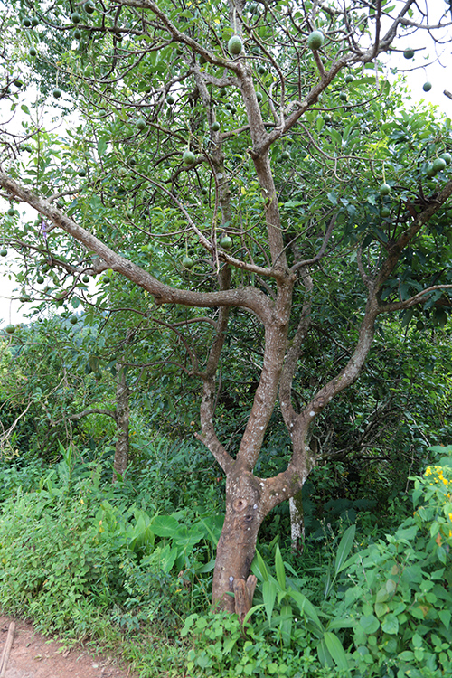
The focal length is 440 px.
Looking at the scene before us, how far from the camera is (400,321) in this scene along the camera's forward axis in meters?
4.04

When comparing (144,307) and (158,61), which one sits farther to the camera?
(144,307)

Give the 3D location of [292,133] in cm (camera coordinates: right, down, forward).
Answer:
(46, -143, 308)

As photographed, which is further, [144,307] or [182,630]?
[144,307]

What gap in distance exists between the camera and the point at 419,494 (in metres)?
2.03

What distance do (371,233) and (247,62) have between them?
1290 mm

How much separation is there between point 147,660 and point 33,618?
3.56ft

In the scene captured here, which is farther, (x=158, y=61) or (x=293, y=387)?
(x=293, y=387)

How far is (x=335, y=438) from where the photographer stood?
4215mm

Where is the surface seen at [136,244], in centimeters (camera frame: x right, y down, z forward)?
(-71, -75, 352)

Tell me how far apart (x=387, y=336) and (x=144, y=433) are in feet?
11.4

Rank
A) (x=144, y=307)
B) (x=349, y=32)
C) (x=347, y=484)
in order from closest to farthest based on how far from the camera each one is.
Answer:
(x=349, y=32)
(x=144, y=307)
(x=347, y=484)

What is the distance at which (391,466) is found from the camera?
14.0 feet

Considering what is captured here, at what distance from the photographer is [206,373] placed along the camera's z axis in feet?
11.3

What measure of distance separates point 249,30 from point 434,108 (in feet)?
10.5

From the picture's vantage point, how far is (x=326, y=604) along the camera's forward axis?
2736 millimetres

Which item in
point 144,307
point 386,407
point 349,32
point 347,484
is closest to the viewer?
point 349,32

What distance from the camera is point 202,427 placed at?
338 centimetres

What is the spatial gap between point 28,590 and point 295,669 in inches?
83.0

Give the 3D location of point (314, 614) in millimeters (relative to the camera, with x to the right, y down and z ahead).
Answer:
(493, 1539, 2477)

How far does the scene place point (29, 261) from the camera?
3.89m

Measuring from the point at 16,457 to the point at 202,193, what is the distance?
4.69 metres

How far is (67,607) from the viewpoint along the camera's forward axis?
3.11 m
